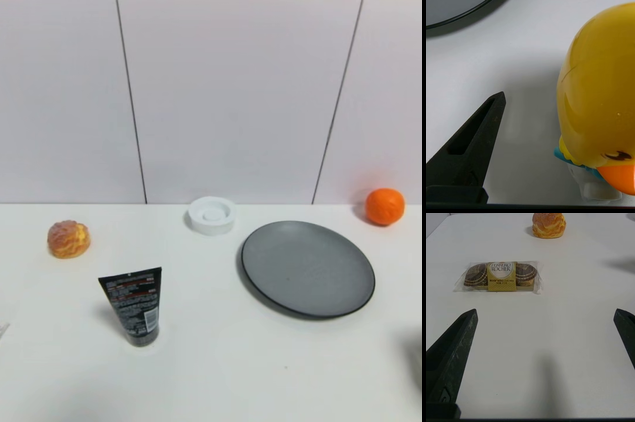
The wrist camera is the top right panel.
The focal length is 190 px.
i need the depth for point 541,162
a: 144 mm
b: 374 mm
c: 232 mm
d: 602 mm
a

Point 566,156: more than 220 mm from the lens or not?
a: Yes
b: No
b

What is the true 3D distance from point 536,133 to point 566,156?
a: 63 mm
b: 39 mm
a

What is the distance between the camera and point 434,114?
a: 172 mm
b: 251 mm
a

Tell me how far into the scene point 580,197 sits, measured from the camera.
a: 344 mm
b: 212 mm
c: 131 mm
c

Depth to point 536,133, please.
a: 153 mm
b: 86 mm
a

